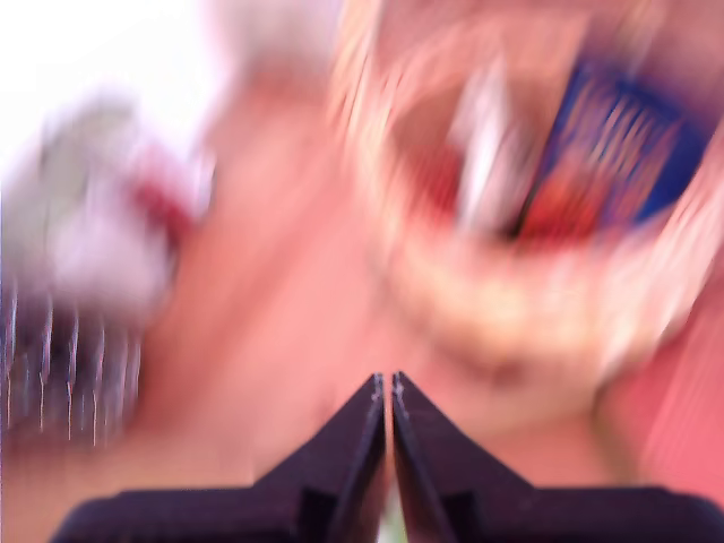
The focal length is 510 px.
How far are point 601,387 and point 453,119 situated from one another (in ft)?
0.695

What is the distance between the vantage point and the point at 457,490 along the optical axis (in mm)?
72

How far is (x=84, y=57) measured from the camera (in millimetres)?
460

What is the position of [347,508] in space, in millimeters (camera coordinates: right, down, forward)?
(-3, 37, 82)

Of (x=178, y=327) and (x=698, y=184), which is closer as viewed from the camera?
(x=698, y=184)

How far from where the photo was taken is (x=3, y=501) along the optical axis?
1.260 feet

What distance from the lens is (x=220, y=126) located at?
594mm

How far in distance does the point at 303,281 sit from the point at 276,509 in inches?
15.46

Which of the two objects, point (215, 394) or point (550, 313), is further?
point (215, 394)

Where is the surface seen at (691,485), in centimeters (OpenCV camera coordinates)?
(18.1, 11.7, 28.8)

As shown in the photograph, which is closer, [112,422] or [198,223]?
[112,422]

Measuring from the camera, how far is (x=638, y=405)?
316 millimetres

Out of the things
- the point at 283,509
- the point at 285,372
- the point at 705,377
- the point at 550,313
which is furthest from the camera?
the point at 285,372

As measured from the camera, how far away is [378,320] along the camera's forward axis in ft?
1.320

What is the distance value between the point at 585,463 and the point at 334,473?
27.5 cm

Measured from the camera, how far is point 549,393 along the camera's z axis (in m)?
0.336

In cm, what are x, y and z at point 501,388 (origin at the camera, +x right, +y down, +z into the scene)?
(8.9, 7.5, 34.7)

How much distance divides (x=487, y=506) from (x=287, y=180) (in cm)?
48.5

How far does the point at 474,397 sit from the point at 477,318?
119 mm

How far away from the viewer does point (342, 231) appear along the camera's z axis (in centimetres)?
46.0

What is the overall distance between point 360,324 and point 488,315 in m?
0.173

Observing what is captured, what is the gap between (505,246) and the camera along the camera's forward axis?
38.0 centimetres

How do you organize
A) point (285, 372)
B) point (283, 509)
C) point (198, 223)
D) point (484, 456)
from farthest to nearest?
point (198, 223) → point (285, 372) → point (484, 456) → point (283, 509)
